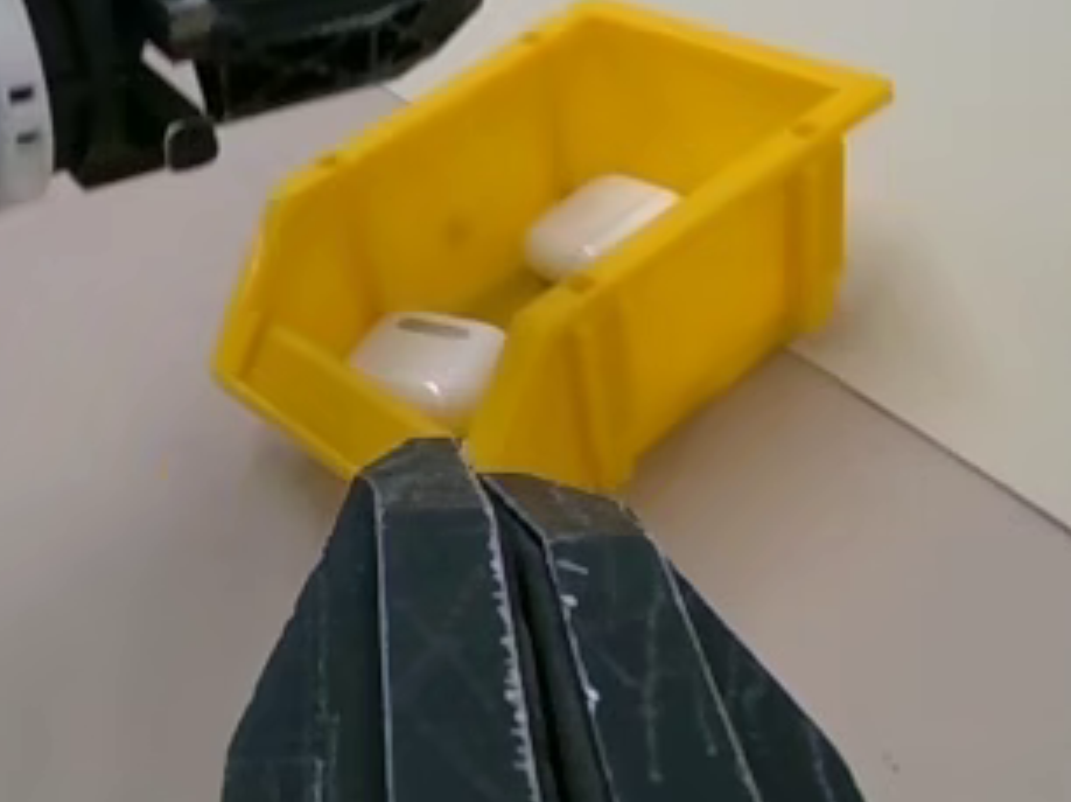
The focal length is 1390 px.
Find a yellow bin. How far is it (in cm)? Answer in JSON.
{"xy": [411, 222], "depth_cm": 42.9}
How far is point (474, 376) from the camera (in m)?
0.401
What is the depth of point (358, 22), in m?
0.322
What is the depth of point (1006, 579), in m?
0.342
